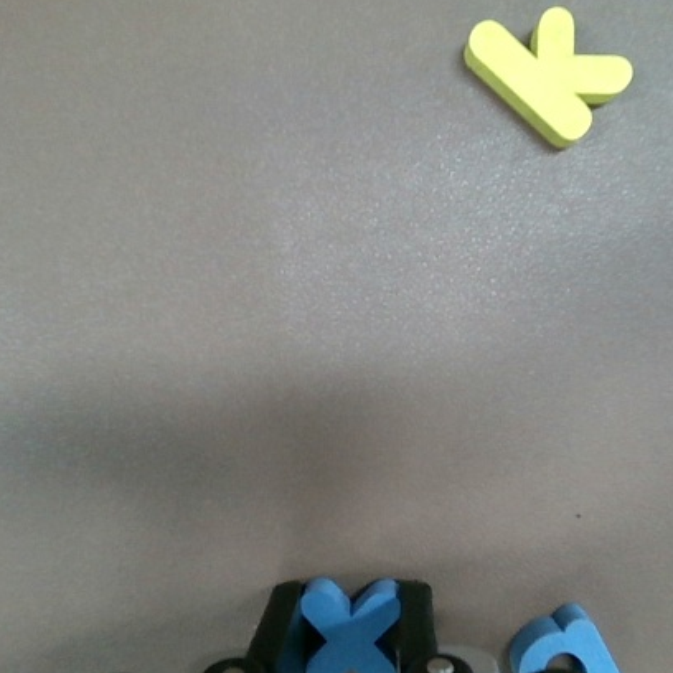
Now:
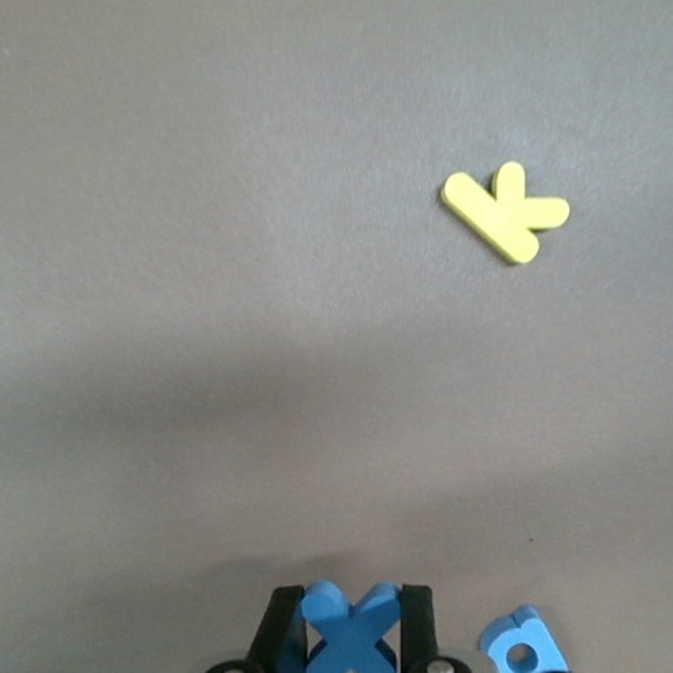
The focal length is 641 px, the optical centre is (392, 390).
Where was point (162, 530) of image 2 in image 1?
[100, 488]
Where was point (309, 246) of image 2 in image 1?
[293, 121]
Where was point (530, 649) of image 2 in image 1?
[576, 659]
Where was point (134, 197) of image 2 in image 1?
[72, 54]
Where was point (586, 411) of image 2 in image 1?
[652, 346]
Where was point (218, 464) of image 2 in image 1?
[173, 404]
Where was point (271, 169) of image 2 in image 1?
[246, 20]
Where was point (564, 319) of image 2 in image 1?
[625, 223]
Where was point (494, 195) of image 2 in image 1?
[533, 50]
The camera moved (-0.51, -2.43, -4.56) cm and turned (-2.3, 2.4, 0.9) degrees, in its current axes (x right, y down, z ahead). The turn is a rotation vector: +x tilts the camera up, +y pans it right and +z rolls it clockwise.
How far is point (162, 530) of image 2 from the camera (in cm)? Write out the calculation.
Same point in image 1: (100, 488)
Lens distortion: small
With the camera's turn undone = (100, 488) rotated by (2.3, -2.4, -0.9) degrees = (70, 468)
Shift in x = 70 - 162 = -92 px
Pixels from centre = 70 - 392 = -322 px
Depth = (focal length · move right - pixels from centre · move ahead) / shift = (641 · (-0.51) - (-322) · (-4.56)) / (-92) = (-326.91 - 1468.32) / (-92) = -1795.23 / (-92) = 19.5 cm
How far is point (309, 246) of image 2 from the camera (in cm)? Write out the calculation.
Same point in image 1: (293, 121)
Lens distortion: small
With the camera's turn undone = (293, 121) rotated by (2.3, -2.4, -0.9) degrees = (259, 90)
Shift in y = 90 - 246 = -156 px
Pixels from centre = 90 - 390 = -300 px
Depth = (focal length · move down - pixels from centre · move ahead) / shift = (641 · (-2.43) - (-300) · (-4.56)) / (-156) = (-1557.63 - 1368) / (-156) = -2925.63 / (-156) = 18.8 cm
